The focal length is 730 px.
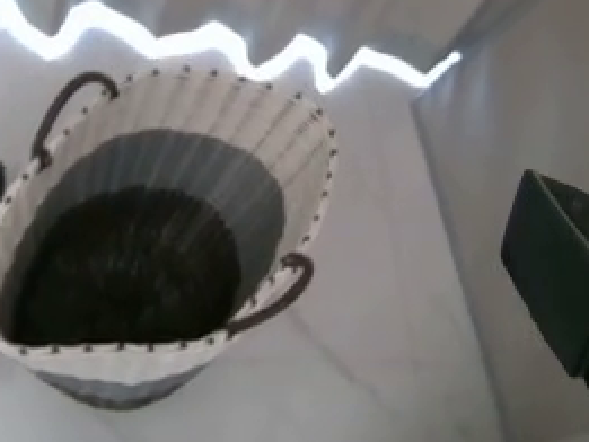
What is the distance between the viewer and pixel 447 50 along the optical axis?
1.68 metres

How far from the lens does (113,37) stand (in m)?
1.45

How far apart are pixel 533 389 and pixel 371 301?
1.043 feet

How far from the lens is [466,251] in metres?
1.53

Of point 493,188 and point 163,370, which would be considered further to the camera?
point 493,188

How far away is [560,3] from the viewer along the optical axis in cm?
141.1

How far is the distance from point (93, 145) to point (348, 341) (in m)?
0.64

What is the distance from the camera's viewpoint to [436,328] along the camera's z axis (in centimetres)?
145.2

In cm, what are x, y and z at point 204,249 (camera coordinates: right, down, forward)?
(-15.6, 4.7, 123.7)

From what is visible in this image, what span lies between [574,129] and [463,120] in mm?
270

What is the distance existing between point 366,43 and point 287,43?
175 mm

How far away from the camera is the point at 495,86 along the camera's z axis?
152.3 centimetres

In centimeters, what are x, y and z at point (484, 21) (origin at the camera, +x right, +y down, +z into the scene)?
(38.6, -41.7, 159.0)

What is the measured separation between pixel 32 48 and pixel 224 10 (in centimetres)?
40.3

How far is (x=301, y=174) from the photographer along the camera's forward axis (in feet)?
3.46

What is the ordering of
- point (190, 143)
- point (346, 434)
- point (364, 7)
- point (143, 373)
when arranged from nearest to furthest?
1. point (143, 373)
2. point (190, 143)
3. point (346, 434)
4. point (364, 7)

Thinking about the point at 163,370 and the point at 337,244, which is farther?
the point at 337,244

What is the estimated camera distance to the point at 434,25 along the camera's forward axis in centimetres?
161.5

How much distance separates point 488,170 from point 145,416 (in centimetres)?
81.7

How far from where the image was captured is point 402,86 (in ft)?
5.43

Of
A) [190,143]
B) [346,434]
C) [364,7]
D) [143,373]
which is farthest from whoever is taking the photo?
[364,7]

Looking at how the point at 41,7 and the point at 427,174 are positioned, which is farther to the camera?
the point at 427,174

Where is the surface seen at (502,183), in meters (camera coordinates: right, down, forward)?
(0.388, -0.072, 1.469)
